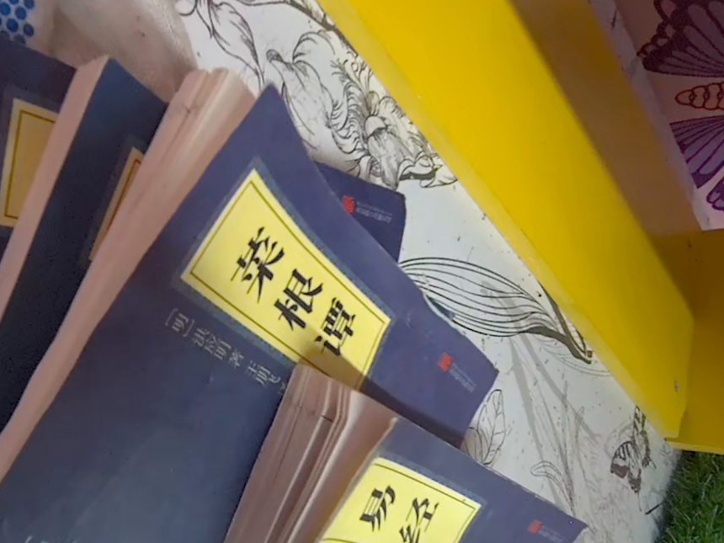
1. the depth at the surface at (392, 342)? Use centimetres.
That's 21.1 centimetres.
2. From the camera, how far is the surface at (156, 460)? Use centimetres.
About 14.0 centimetres from the camera.
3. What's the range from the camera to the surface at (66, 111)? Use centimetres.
13.2 centimetres.
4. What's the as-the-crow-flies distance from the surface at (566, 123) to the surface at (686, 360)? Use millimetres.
Just about 264 millimetres.
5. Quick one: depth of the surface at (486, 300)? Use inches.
That's 14.0 inches.
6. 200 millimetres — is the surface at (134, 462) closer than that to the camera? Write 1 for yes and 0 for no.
1
